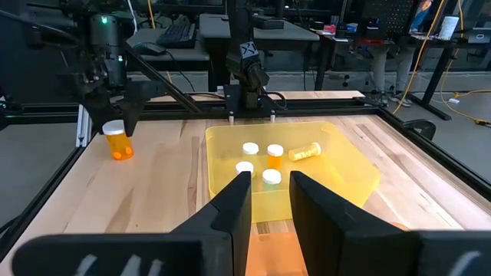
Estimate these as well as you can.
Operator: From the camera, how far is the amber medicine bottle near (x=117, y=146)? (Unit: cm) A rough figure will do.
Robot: Approximately 45 cm.
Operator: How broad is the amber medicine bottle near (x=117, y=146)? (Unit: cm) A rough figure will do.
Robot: It measures about 3 cm.
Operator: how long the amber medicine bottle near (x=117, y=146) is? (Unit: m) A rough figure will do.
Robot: Looks like 0.07 m.
